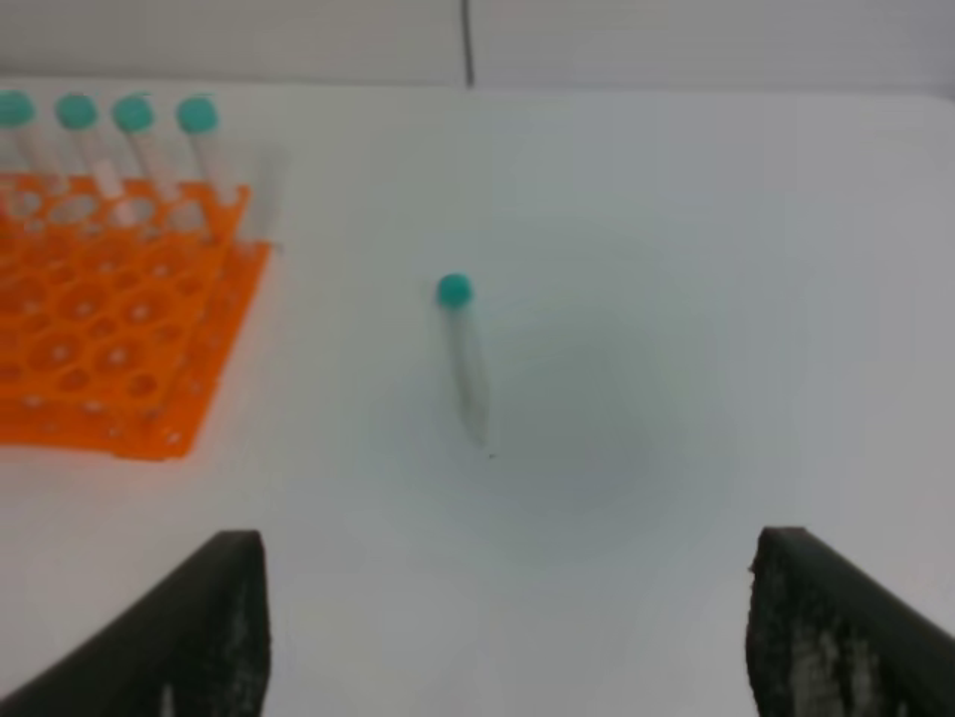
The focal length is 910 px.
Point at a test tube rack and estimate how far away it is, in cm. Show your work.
Pixel: (121, 320)
Edges: (122, 456), (136, 180)
Apparent span = √((136 − 122)² + (456 − 180)²) = 276 px
Actual span ≈ 16.0 cm
Distance = focal length × actual span / apparent span = 910 × 16.0 / 276 = 52.8 cm
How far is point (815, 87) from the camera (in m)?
0.67
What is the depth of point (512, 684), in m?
0.40
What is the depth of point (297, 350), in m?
0.53
